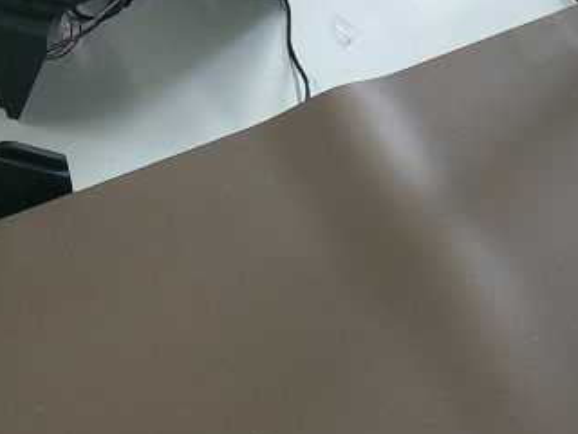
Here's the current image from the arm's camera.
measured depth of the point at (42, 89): 697 mm
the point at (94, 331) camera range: 513 mm
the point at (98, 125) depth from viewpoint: 692 mm
